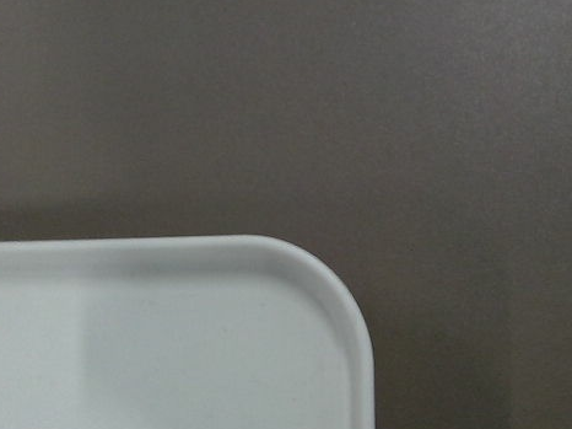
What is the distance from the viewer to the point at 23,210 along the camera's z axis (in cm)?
20.6

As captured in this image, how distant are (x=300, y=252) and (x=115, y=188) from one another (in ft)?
0.238

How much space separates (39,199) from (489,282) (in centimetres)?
15.5

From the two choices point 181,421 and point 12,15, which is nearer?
point 181,421

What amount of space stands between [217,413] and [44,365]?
0.058 meters

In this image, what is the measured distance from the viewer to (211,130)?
0.637 ft

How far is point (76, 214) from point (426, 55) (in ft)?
0.426

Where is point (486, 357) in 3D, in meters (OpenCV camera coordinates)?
(0.061, 0.043, 0.169)

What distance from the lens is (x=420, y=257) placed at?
17.5cm

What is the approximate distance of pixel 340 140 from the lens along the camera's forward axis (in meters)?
0.184

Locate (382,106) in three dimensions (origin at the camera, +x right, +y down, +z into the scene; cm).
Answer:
(3.1, -3.5, 18.2)

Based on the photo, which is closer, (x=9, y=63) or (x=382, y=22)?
(x=382, y=22)

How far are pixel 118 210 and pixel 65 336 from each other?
0.146 ft

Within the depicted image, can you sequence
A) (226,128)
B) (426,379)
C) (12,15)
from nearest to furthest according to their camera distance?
1. (426,379)
2. (226,128)
3. (12,15)

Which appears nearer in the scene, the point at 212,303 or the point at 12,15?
the point at 212,303

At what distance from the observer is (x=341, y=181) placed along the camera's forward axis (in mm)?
183

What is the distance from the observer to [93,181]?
0.202 m

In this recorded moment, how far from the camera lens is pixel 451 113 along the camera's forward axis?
0.583 feet

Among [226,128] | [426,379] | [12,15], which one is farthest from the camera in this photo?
[12,15]

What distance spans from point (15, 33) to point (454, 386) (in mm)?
195

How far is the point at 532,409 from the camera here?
0.165 meters

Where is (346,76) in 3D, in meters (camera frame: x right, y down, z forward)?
(0.020, -0.045, 0.186)

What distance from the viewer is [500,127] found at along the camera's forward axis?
174 mm
